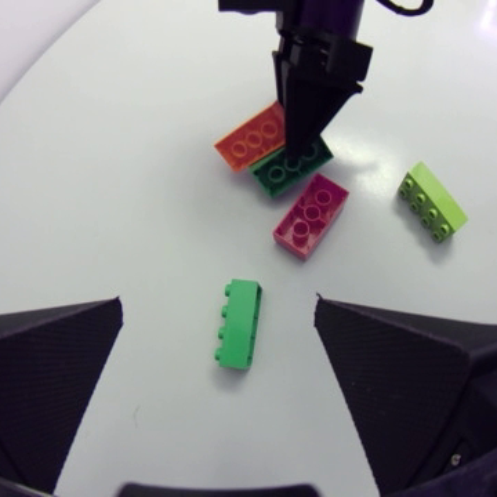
Could you tell me whether the green brick at (x=240, y=322) would fit into a gap 10 mm wide?
a) Yes
b) No
Answer:
b
I want to know how far the green brick at (x=240, y=322) is from the camera.
a) 98 mm
b) 210 mm
c) 46 mm
Answer:
b
What's the camera's distance to the lime-green brick at (x=434, y=203)?
a) 201 mm
b) 387 mm
Answer:
a
